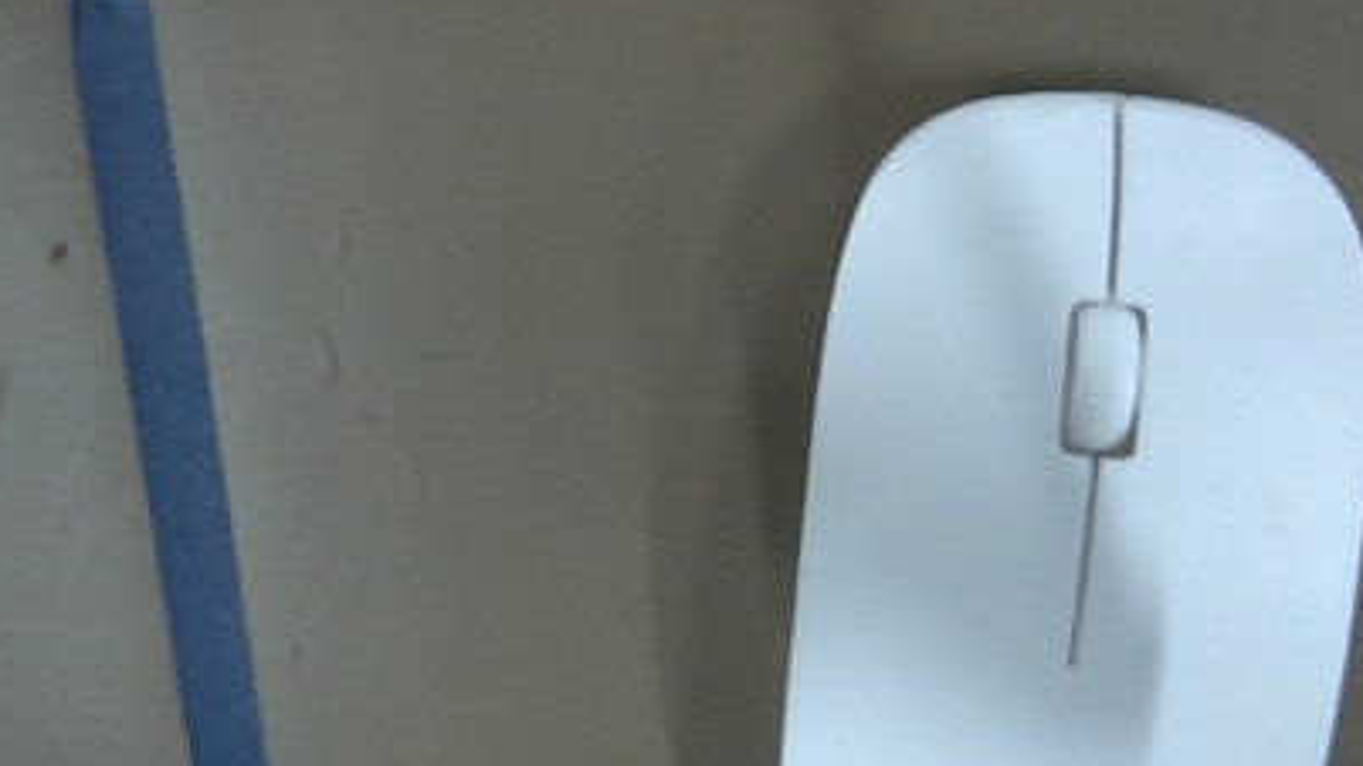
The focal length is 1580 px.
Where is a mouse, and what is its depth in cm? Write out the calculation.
Location: (1093, 425)
Opposite edges: (800, 532), (1353, 587)
Span in pixels = √((1353 - 800)² + (587 - 532)²) = 556 px
Real span ≈ 5.8 cm
Distance = focal length × real span / span in pixels = 1580 × 5.8 / 556 = 16.5 cm
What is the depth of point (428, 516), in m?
0.19
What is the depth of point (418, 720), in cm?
20.0
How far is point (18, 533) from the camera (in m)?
0.20
